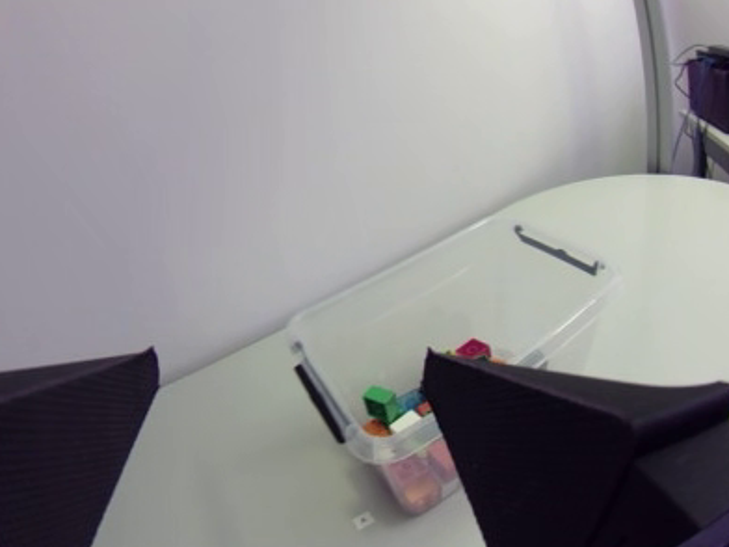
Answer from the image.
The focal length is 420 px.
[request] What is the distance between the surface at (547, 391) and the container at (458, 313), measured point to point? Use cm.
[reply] Approx. 43.1 cm.
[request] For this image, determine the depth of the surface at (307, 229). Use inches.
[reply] Approx. 26.3 in.
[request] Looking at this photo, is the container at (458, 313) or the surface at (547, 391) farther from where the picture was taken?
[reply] The container at (458, 313).
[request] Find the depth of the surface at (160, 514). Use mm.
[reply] Approx. 407 mm.
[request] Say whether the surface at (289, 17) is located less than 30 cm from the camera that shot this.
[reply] No.
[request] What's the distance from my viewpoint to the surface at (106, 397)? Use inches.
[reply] Approx. 2.7 in.
